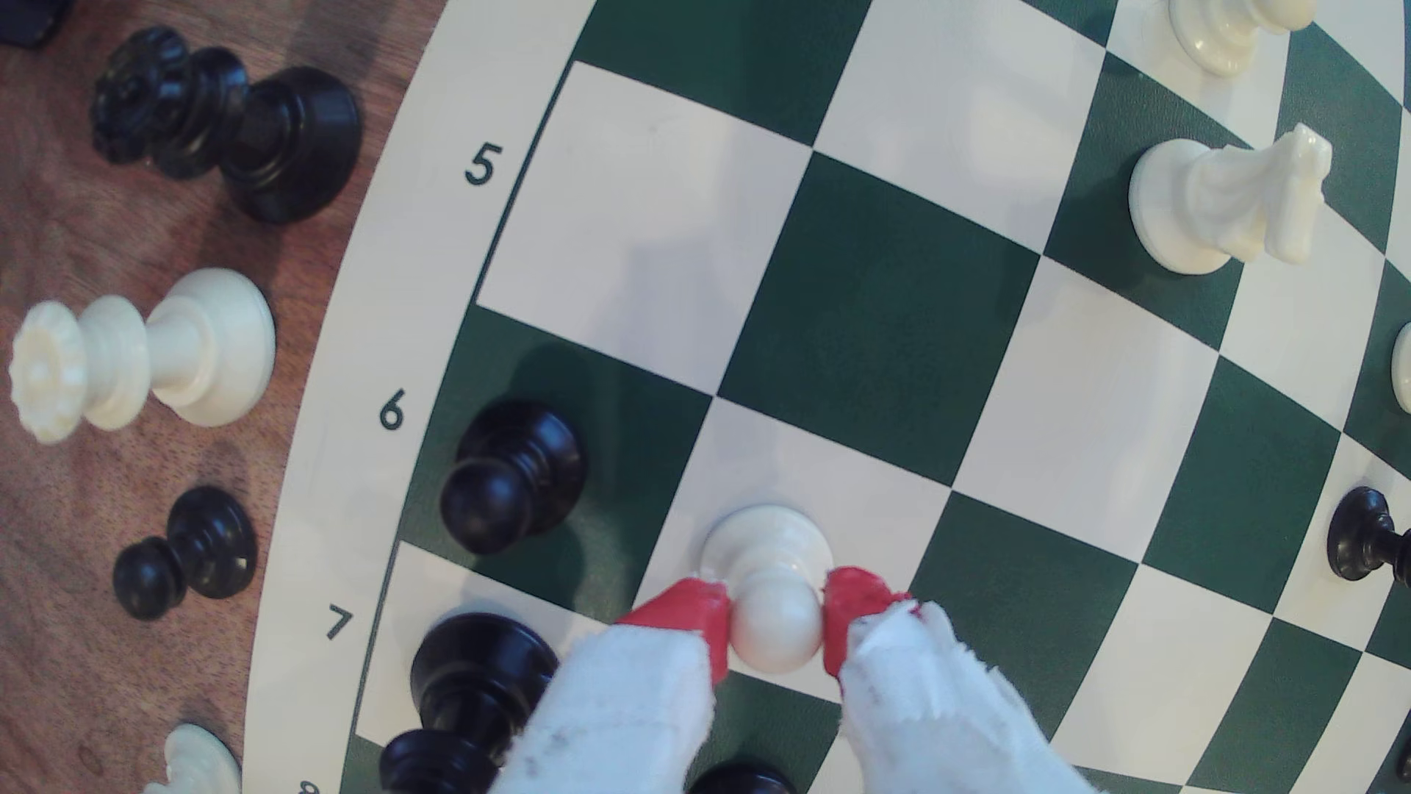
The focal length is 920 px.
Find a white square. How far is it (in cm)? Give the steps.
Location: (658, 188)
Edge pixels: (594, 348), (692, 102)
Apparent span = √((692 − 594)² + (348 − 102)²) = 265 px
Real span ≈ 3.7 cm
Distance = focal length × real span / apparent span = 920 × 3.7 / 265 = 12.8 cm
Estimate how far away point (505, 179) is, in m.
0.121
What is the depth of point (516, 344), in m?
0.124
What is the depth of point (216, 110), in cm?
8.1
